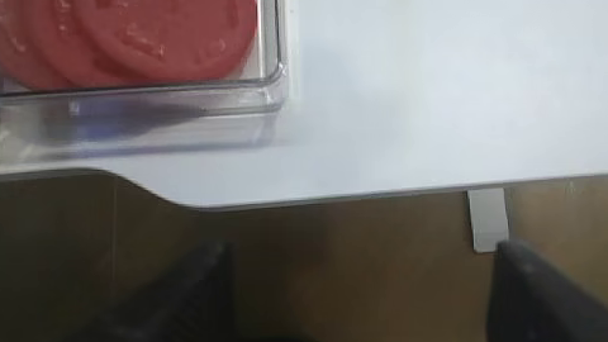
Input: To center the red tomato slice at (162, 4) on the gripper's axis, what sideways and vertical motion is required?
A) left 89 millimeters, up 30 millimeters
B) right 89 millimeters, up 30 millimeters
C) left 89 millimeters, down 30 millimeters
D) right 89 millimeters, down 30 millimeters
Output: A
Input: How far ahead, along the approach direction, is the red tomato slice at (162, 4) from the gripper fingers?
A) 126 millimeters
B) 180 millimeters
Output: B
